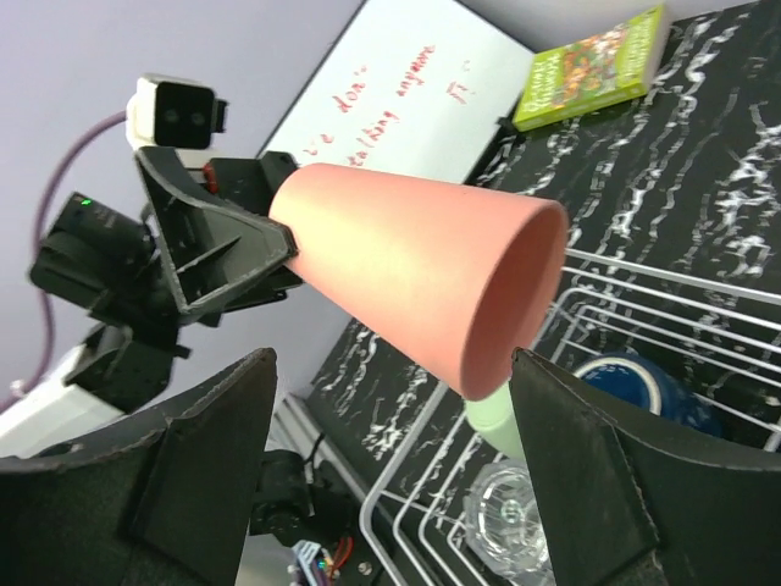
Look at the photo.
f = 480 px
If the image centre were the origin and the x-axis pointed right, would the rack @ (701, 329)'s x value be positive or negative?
positive

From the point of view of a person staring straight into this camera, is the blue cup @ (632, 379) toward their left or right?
left

